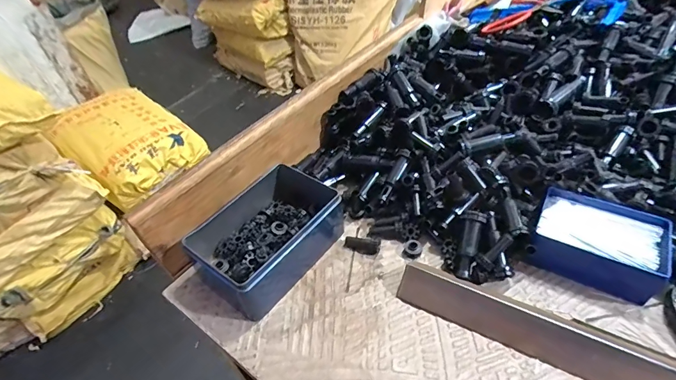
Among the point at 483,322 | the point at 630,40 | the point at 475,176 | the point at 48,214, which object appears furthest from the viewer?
the point at 48,214

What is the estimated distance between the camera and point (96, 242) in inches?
47.64

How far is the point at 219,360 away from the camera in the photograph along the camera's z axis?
3.778 feet

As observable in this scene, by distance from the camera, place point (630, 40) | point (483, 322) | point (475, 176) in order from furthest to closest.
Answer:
point (630, 40) > point (475, 176) > point (483, 322)

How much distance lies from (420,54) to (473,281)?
39.8 centimetres

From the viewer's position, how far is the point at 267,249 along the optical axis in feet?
1.36

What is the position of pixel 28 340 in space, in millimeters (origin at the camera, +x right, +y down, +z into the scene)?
(-930, 453, 1181)

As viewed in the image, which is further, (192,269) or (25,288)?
(25,288)

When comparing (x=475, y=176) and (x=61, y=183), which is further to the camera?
(x=61, y=183)

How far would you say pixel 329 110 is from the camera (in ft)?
1.76

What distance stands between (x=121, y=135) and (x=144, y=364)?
0.76 meters

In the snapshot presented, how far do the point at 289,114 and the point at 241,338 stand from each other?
0.848ft

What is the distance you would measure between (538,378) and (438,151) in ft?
0.79

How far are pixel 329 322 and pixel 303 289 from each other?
0.159ft

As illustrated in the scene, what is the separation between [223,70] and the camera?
2.29 meters

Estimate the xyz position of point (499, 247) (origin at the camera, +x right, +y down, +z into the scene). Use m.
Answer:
(0.158, 0.056, 0.383)

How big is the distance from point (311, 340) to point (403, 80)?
13.99 inches

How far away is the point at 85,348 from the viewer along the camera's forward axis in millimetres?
1215

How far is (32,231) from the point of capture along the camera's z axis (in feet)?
3.46

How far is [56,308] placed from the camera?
3.918 ft

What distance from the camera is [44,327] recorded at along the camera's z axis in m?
1.19

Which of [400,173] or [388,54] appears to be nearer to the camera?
[400,173]

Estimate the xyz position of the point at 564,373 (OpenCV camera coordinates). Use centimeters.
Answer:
(19.2, 15.5, 33.2)
